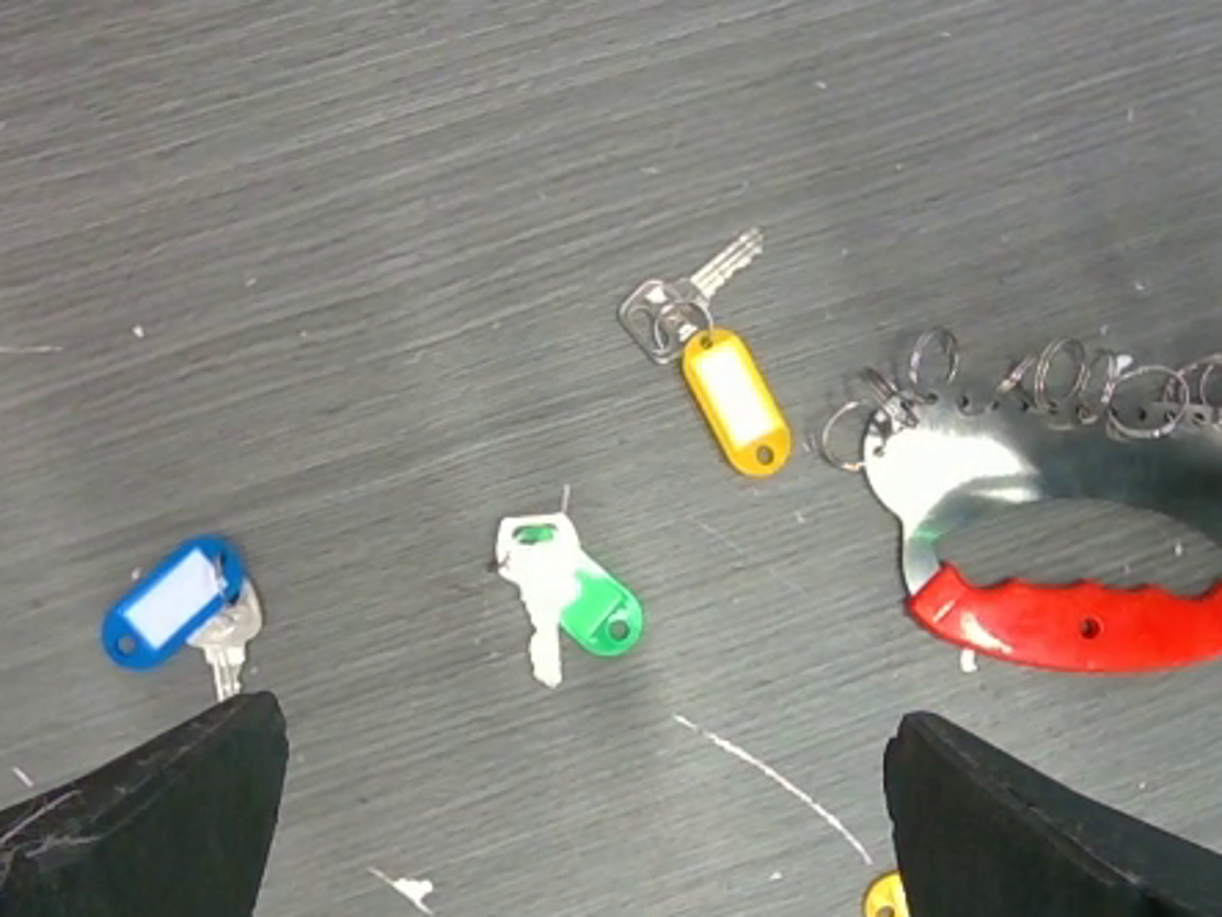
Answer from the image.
**Question:** What size is the blue-tagged key at (196, 579) along its longest edge?
a) 4.9 cm b) 7.2 cm
**Answer:** a)

**Question:** how wide is the blue-tagged key at (196, 579), more than 5.1 cm?
a) No b) Yes
**Answer:** a)

**Question:** Could you tell me how far apart the yellow-tagged key at (722, 373) and the blue-tagged key at (196, 579) really are?
a) 17.0 cm b) 36.0 cm
**Answer:** a)

**Question:** What distance separates the yellow-tagged key at (722, 373) from the camera?
a) 33.1 cm b) 21.6 cm c) 50.9 cm d) 78.3 cm
**Answer:** a)

